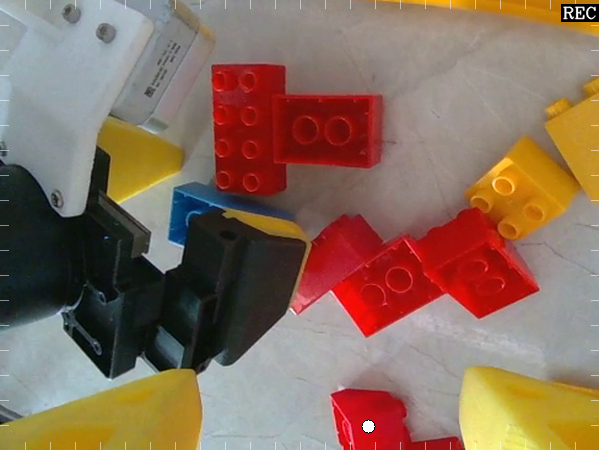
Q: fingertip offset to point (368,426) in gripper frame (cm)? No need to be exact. Right by 2 cm / down by 14 cm / forward by 11 cm.
